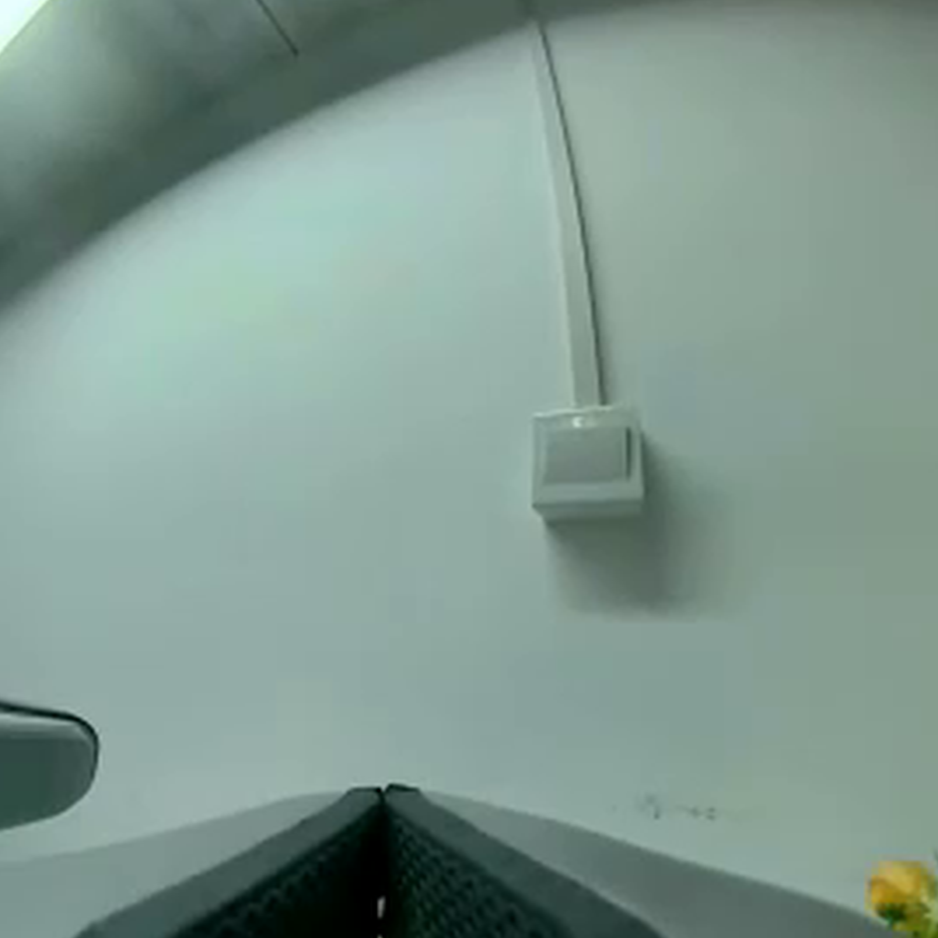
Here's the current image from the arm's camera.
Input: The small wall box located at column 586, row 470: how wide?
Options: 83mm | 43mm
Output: 83mm
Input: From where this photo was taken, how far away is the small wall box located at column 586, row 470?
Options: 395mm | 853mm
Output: 395mm
